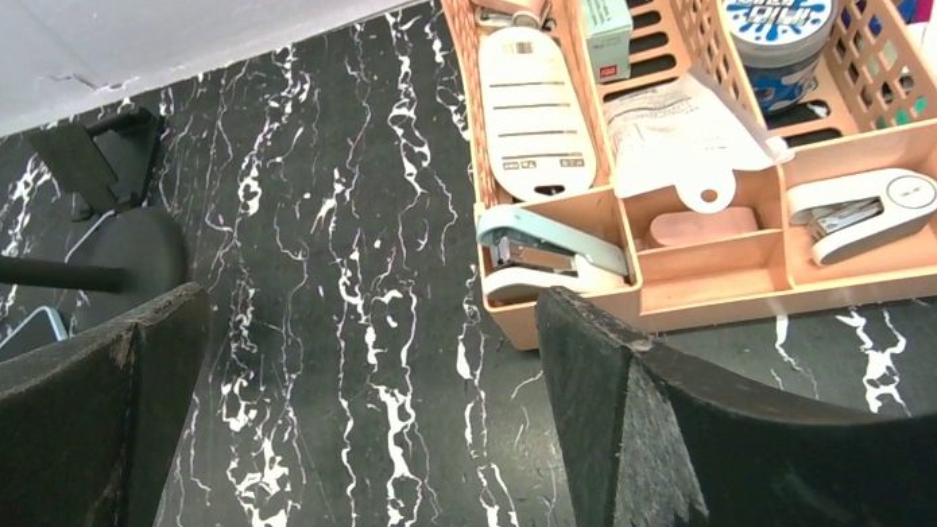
Along the gripper's pointing direction, the stapler at [862, 209] lies ahead of the fingertips by 127 mm.
The sideways correction needed to align the end effector with the stapler at [862, 209] is 264 mm right.
